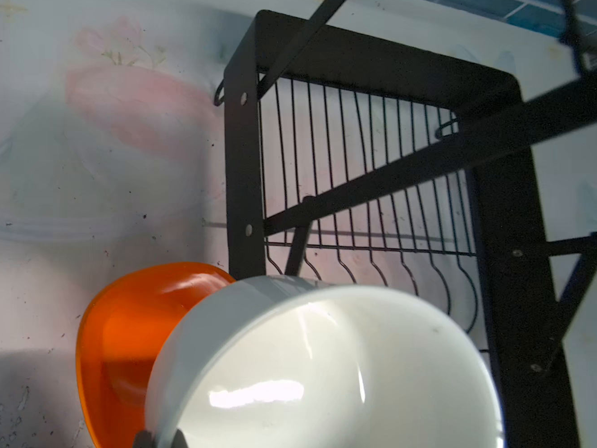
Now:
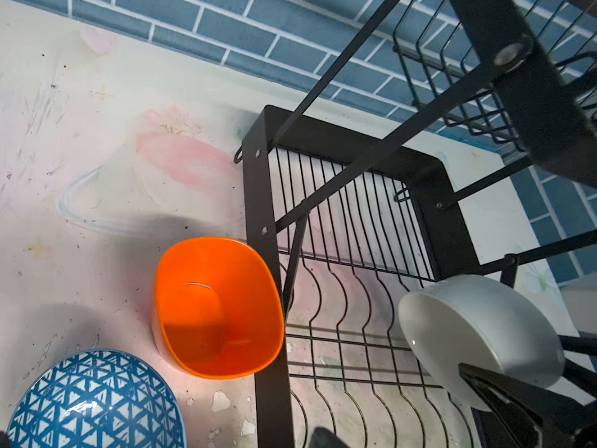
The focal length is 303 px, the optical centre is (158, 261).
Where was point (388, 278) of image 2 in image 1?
[416, 261]
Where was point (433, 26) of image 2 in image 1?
out of view
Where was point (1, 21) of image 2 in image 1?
out of view
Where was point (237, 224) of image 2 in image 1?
[216, 202]
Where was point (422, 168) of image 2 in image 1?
[484, 93]
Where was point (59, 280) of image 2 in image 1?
out of view
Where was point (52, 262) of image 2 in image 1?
out of view
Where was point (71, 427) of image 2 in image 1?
out of view
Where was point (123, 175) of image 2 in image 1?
[49, 146]
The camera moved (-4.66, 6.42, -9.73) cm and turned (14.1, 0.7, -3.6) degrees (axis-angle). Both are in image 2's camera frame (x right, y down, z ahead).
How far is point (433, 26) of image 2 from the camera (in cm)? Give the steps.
In image 1: out of view, so can't triangulate
Estimated depth ≈ 45.0 cm
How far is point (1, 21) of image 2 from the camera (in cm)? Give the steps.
In image 1: out of view, so can't triangulate
Estimated depth ≈ 39.1 cm
